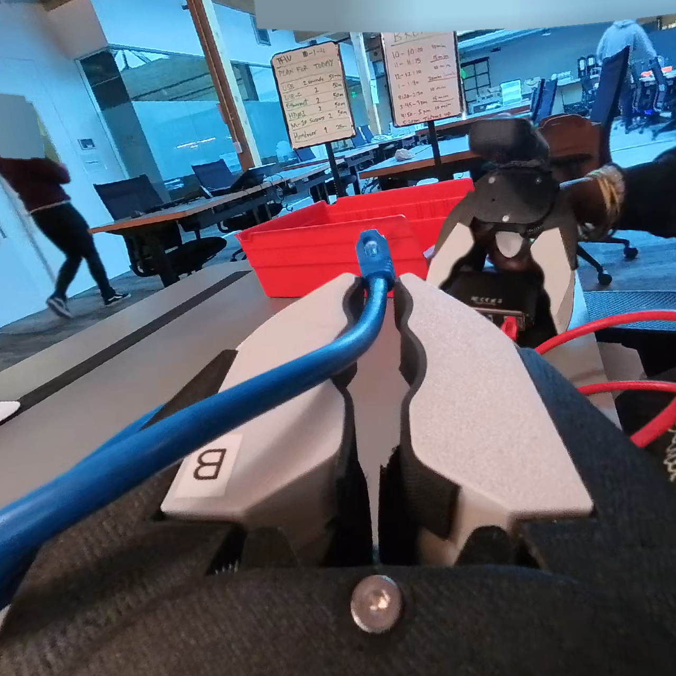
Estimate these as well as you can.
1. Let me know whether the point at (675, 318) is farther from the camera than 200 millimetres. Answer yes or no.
yes
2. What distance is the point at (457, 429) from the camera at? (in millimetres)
75 millimetres
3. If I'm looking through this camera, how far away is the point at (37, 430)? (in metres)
0.446 metres
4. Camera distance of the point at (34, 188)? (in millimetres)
3522 millimetres
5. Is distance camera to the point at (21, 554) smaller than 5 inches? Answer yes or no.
yes
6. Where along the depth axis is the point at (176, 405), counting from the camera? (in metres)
0.084 metres
